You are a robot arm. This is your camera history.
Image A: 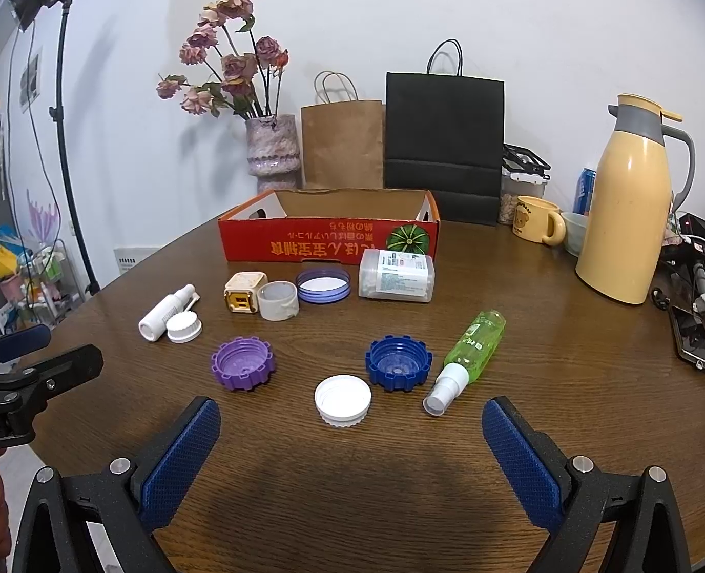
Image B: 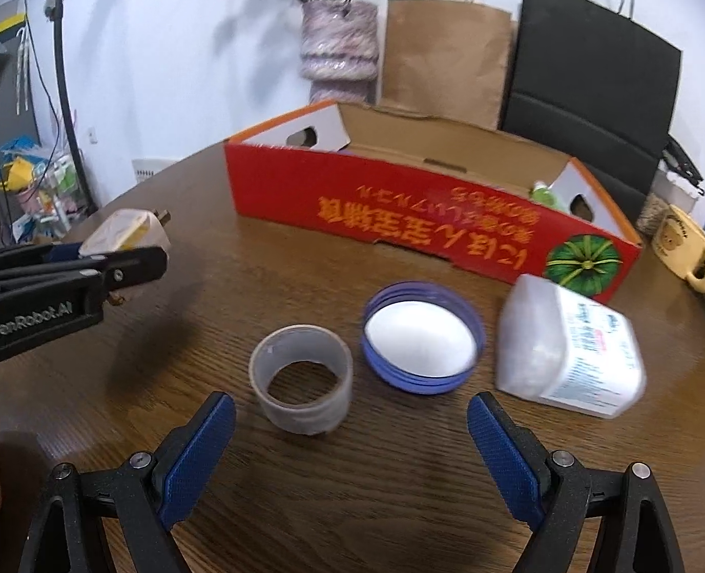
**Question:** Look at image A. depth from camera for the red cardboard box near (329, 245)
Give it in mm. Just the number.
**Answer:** 440

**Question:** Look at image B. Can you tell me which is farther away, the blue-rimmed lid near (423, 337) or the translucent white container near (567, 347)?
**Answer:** blue-rimmed lid

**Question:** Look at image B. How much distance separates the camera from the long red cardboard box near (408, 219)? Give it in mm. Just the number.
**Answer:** 210

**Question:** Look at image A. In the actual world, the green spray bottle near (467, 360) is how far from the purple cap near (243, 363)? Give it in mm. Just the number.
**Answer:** 187

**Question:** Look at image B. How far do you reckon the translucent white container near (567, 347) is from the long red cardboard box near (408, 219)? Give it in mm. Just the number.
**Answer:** 132

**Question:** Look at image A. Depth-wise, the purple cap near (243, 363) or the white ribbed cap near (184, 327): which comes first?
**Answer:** purple cap

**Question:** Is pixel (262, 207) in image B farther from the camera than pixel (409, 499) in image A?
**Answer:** yes

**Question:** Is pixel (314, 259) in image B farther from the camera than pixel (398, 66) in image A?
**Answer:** no

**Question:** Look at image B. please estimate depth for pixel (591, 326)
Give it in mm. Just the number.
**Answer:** 128

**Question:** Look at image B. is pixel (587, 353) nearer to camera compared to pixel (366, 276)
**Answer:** yes

